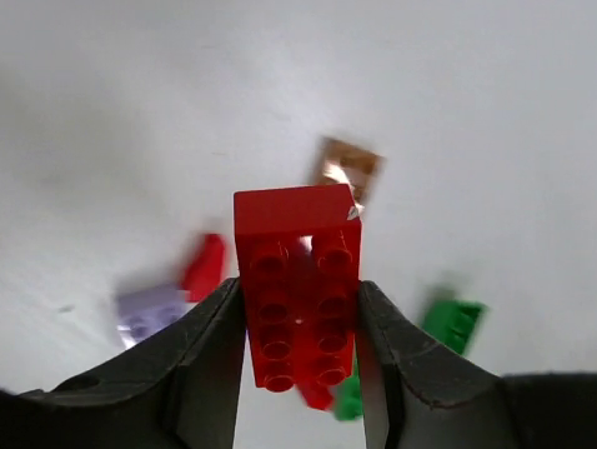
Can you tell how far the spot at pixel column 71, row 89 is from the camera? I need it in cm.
Approximately 20.4 centimetres
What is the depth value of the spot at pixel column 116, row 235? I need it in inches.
Approximately 9.2 inches
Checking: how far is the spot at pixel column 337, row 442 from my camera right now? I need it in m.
Approximately 0.347 metres
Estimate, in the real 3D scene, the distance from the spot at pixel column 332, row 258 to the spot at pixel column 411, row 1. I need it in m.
Approximately 0.178 metres
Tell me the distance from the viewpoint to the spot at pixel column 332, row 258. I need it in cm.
Approximately 12.7 centimetres
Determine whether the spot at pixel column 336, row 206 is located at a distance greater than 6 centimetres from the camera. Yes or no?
Yes
